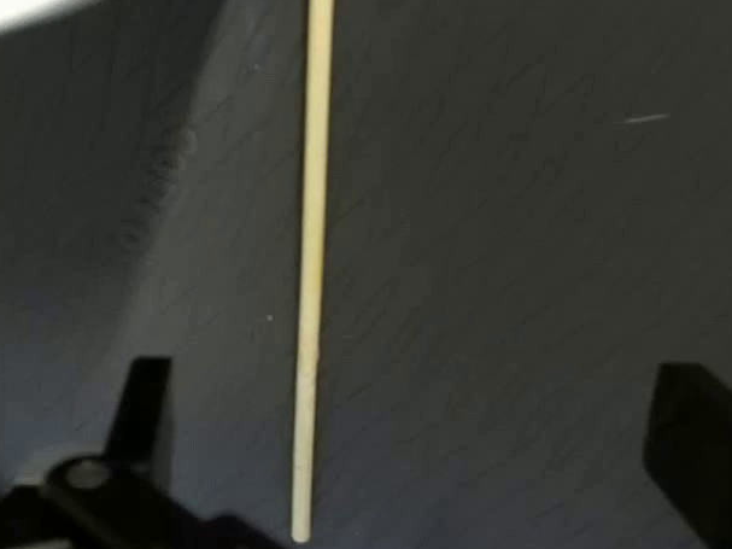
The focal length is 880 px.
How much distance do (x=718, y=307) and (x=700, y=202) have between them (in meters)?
0.027

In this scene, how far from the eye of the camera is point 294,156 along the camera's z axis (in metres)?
0.212

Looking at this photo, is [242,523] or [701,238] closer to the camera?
[242,523]

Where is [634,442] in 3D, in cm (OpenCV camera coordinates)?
(6.8, 4.3, 23.8)

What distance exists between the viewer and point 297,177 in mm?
214

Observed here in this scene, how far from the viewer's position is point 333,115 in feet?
0.684

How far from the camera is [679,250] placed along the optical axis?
21.9 cm

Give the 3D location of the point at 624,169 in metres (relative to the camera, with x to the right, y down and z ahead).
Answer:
(0.058, -0.024, 0.212)

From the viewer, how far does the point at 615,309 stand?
22.5cm

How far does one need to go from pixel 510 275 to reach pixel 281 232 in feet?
0.186

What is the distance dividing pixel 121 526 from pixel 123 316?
0.441 ft

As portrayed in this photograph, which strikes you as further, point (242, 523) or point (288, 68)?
point (288, 68)

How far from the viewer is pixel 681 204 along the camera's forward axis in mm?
215

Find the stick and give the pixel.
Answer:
[314, 223]

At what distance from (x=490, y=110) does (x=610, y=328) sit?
0.205ft

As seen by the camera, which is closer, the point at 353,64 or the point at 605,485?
the point at 353,64

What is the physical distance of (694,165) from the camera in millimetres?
212

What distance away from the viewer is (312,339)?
229 mm
